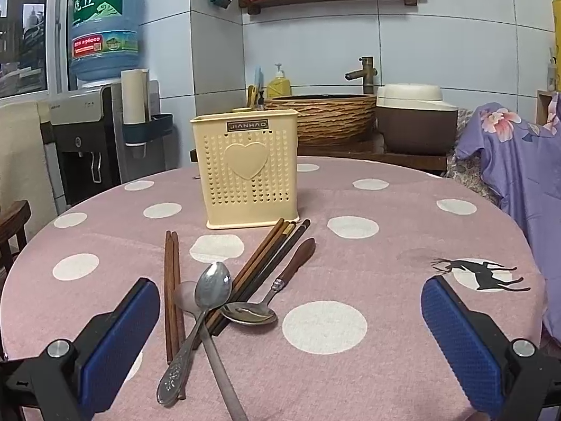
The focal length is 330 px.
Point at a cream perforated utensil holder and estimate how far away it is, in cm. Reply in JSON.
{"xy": [246, 152], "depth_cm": 41.8}
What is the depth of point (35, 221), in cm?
89.4
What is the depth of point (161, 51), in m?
1.026
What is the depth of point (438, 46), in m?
1.104
